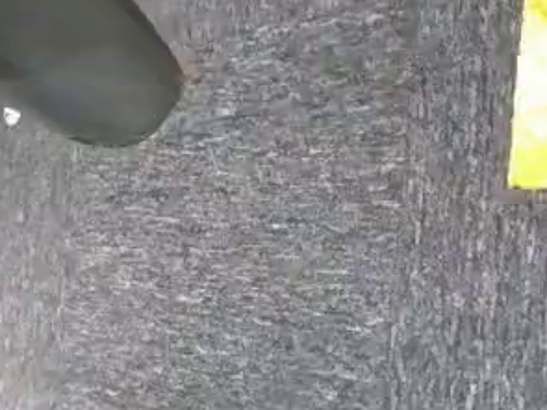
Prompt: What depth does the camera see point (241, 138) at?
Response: Estimated at 0.84m.

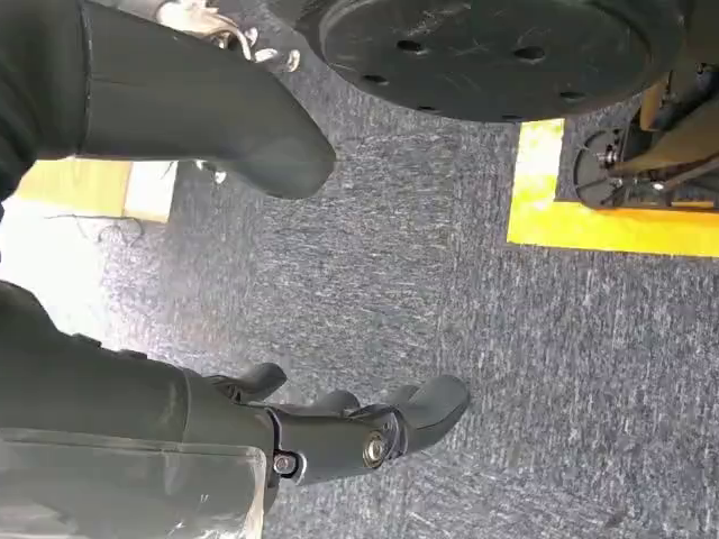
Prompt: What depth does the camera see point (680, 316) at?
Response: Estimated at 0.53m.

